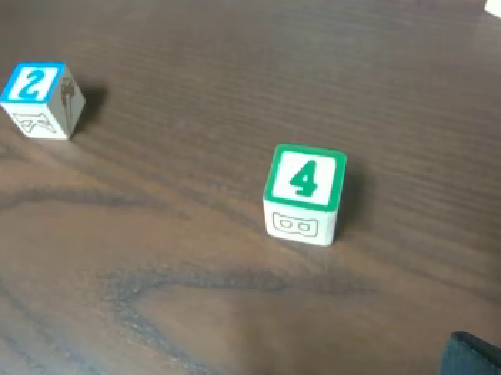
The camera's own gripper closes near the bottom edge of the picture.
Prompt: Is the block located at [304, 184] right of the gripper or left of it?
Response: right

